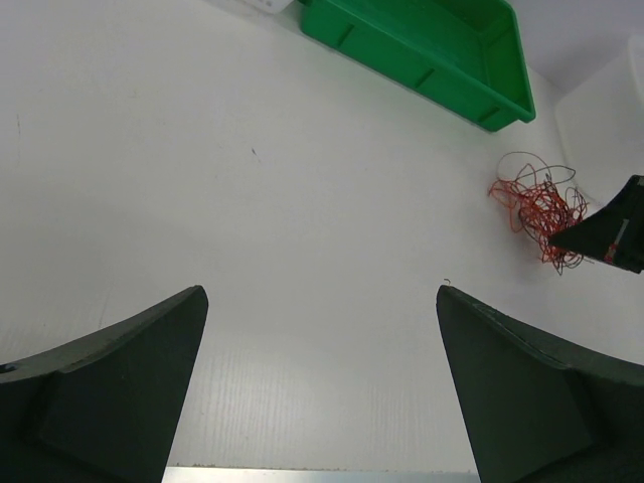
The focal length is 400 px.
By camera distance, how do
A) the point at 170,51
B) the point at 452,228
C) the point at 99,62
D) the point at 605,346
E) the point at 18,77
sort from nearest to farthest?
the point at 18,77
the point at 99,62
the point at 170,51
the point at 452,228
the point at 605,346

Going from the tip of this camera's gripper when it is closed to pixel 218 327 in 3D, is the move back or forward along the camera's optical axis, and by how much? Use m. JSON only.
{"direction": "forward", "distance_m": 0.164}

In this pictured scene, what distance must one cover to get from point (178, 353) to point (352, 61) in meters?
0.472

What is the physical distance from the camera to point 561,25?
691 mm

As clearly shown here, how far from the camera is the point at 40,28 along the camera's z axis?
321 millimetres

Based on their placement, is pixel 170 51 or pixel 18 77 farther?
pixel 170 51

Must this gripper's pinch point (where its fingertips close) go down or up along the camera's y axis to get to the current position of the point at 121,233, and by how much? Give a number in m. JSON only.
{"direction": "up", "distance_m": 0.028}

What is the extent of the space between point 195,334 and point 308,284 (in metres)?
0.230

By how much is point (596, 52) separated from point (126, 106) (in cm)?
82.4

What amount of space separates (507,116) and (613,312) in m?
0.350

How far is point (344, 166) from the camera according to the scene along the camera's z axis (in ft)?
1.426

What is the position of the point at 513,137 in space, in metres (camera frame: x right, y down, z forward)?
(0.308, -0.179, 0.636)

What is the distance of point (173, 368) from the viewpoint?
0.383 ft

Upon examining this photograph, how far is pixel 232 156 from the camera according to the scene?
1.215 feet

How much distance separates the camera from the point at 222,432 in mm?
291

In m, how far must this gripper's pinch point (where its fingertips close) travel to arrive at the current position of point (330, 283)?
0.228

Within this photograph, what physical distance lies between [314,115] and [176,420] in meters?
0.377

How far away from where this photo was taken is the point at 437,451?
375mm

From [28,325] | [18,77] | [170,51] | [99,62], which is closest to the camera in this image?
[28,325]

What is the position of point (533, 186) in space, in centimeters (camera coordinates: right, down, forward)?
(32.8, -9.6, 61.3)

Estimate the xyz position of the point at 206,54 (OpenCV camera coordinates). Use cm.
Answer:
(-11.8, -19.4, 39.3)

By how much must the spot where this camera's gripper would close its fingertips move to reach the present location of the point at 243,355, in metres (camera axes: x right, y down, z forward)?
(-0.063, 0.069, 0.166)

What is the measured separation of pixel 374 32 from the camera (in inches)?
17.97

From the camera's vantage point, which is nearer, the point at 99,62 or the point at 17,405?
the point at 17,405

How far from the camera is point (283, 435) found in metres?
0.311

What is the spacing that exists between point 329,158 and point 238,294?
7.24 inches

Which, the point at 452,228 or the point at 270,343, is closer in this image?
the point at 270,343
